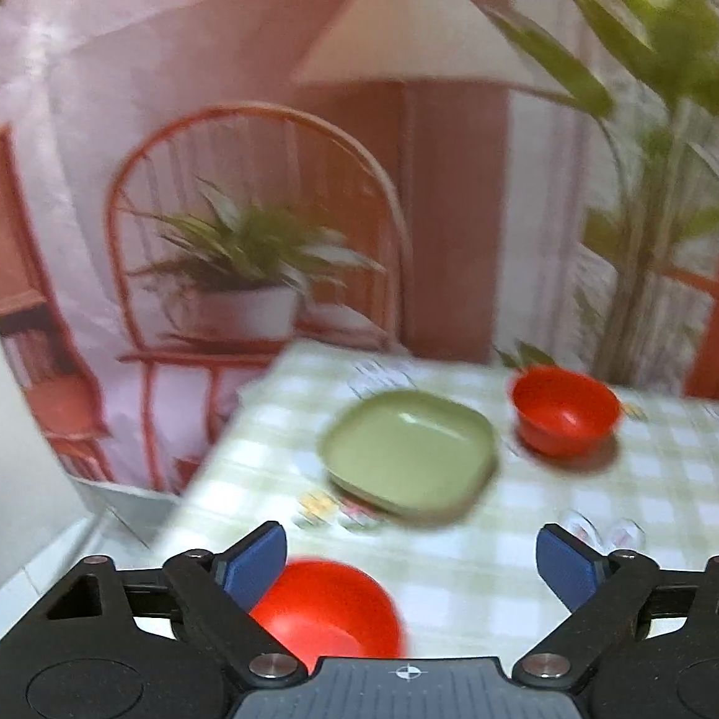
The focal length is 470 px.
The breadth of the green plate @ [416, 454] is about 152 mm.
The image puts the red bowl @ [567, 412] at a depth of 491 mm.
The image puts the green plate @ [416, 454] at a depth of 437 mm.
